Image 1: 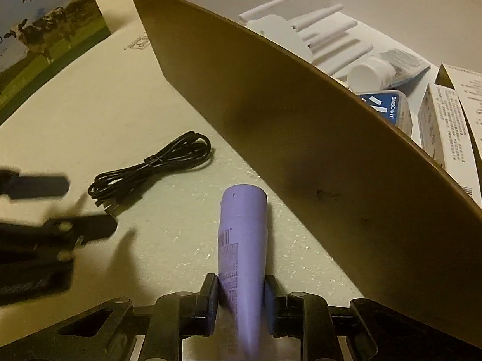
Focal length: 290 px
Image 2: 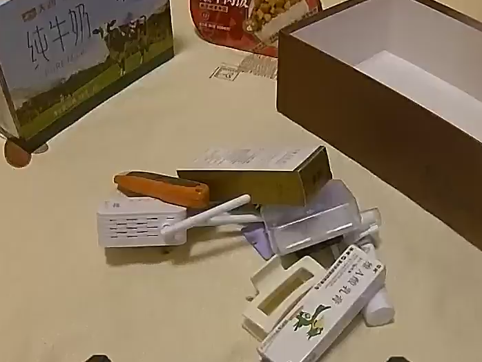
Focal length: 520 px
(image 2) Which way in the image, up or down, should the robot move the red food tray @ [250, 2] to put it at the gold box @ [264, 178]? down
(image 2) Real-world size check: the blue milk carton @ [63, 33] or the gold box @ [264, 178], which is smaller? gold box
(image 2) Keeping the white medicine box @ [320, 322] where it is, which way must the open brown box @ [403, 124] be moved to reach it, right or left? left
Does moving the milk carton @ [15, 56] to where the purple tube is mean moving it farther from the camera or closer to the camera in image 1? closer
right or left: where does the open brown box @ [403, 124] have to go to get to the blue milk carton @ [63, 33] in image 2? left
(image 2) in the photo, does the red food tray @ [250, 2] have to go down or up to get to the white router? down
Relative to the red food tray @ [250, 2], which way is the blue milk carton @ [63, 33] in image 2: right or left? left
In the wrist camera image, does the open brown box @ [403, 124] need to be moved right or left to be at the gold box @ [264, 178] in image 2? left
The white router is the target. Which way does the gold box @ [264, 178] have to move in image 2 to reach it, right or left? left
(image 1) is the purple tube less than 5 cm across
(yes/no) Yes.
